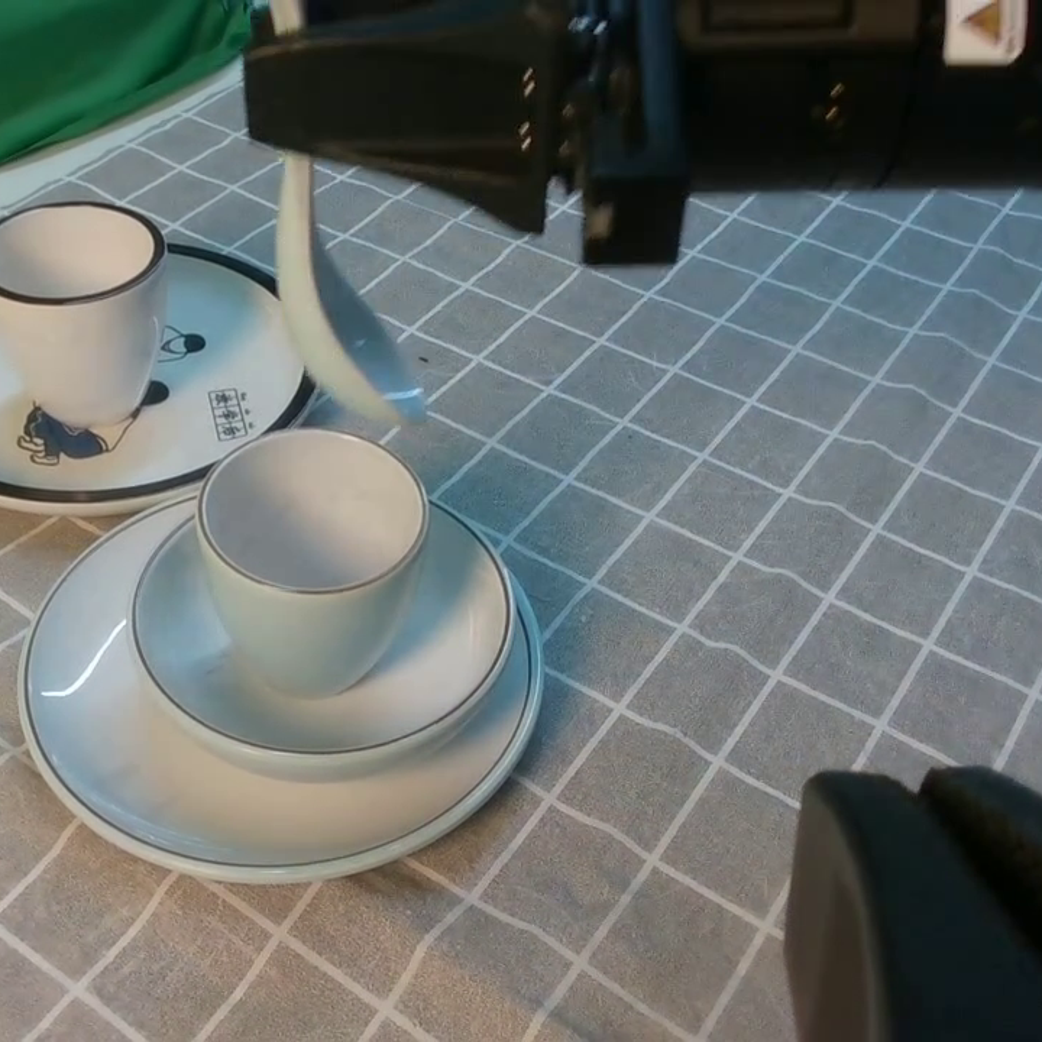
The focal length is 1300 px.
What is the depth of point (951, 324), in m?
0.647
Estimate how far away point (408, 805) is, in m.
0.423
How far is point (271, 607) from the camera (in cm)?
39.4
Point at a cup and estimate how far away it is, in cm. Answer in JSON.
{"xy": [308, 501], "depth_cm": 43.5}
